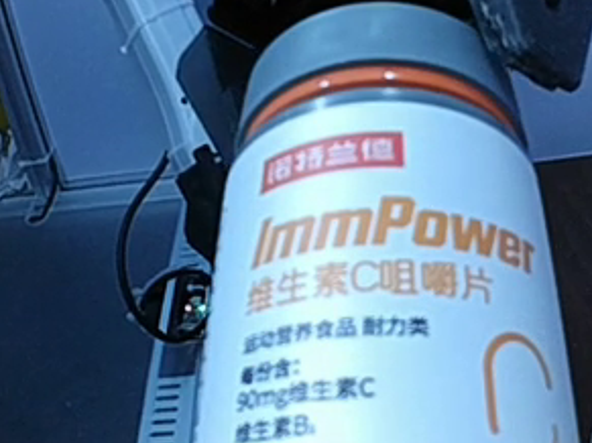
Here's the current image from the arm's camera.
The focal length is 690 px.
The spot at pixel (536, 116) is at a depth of 0.72 meters.
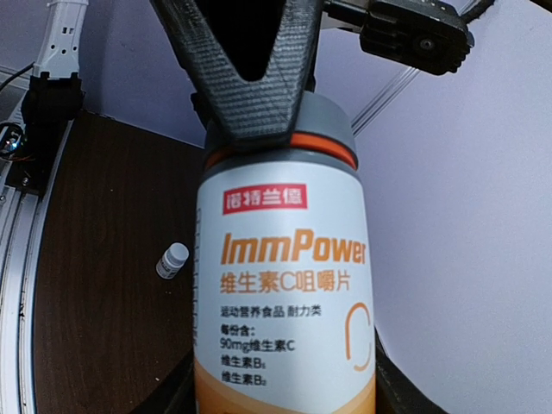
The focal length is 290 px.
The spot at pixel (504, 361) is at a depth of 0.44 meters.
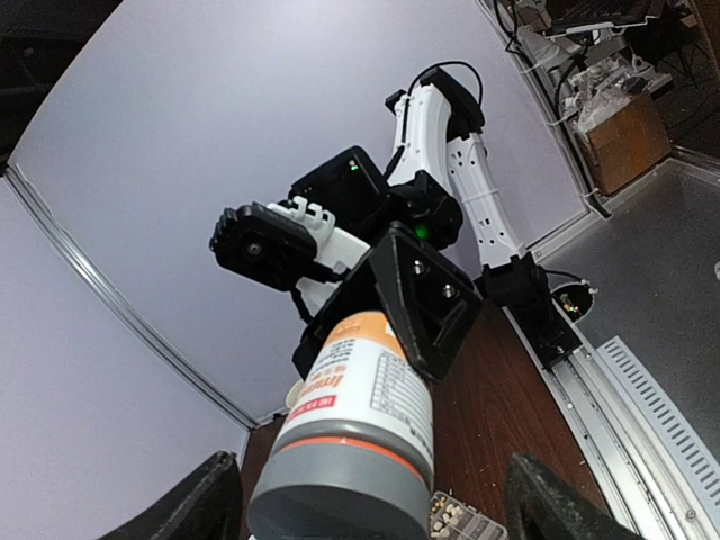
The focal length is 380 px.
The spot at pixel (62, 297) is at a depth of 0.67 meters.
